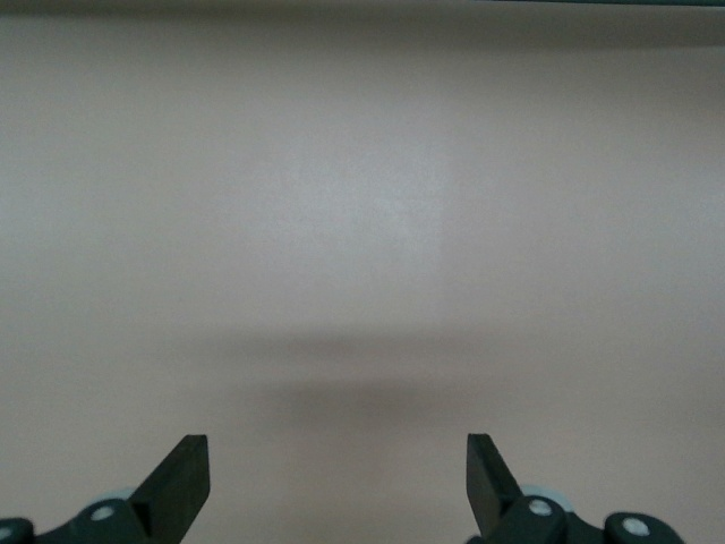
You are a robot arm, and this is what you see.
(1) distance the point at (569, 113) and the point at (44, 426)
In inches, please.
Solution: 29.5 in
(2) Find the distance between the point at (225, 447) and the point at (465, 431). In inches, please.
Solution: 11.7 in
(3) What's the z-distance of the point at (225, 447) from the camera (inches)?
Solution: 21.2 in
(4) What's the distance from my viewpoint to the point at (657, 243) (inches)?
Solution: 21.4 in
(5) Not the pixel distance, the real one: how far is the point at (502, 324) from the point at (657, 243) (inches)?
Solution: 8.6 in
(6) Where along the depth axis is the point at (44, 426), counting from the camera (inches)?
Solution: 21.0 in
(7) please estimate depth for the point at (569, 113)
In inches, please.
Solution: 21.0 in
